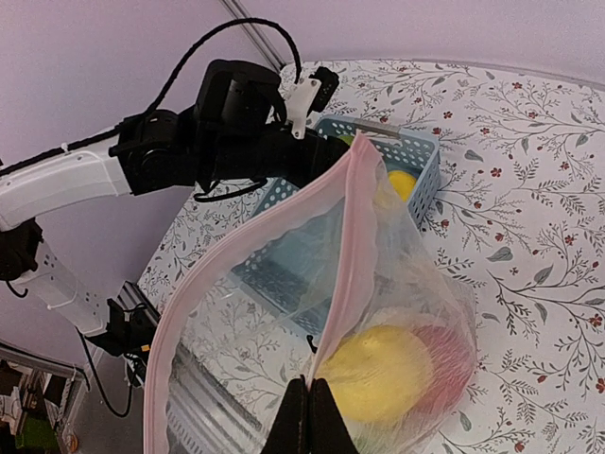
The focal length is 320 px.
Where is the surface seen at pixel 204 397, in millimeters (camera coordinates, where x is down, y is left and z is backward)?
(283, 164, -462)

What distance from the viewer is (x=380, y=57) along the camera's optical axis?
644mm

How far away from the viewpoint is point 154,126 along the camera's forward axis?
283 mm

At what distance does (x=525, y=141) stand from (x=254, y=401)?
55.5 cm

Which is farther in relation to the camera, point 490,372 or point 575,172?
point 575,172

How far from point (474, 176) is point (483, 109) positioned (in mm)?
138

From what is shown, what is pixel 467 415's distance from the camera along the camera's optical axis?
0.936 ft

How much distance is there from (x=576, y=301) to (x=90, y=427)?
3.213 feet

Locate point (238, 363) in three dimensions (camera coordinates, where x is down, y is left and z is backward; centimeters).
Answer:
(21.5, 10.2, -46.4)

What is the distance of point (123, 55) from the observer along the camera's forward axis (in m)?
0.563

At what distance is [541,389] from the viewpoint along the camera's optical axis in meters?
0.256

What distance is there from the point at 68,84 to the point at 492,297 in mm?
820

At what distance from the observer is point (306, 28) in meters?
0.681

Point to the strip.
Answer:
(358, 227)

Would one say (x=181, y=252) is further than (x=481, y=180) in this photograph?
Yes

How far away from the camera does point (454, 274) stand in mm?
371

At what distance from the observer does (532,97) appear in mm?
412

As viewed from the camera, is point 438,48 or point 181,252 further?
point 181,252
